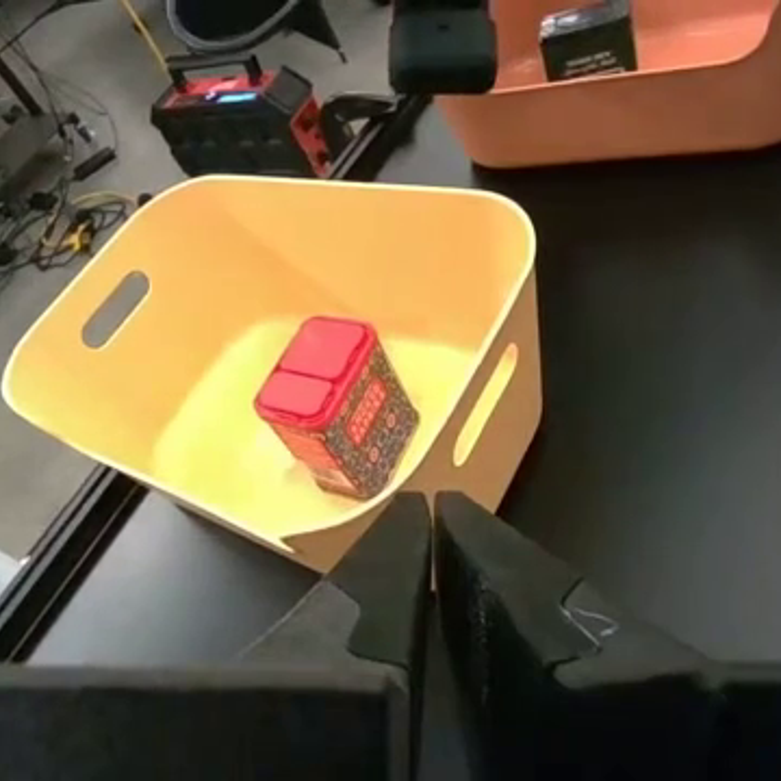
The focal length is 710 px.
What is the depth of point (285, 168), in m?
1.852
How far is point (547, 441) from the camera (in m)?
0.379
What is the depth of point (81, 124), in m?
2.972
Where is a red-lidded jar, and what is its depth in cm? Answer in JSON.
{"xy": [333, 402], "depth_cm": 34.5}
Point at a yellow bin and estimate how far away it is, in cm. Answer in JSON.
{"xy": [261, 252], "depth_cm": 46.4}
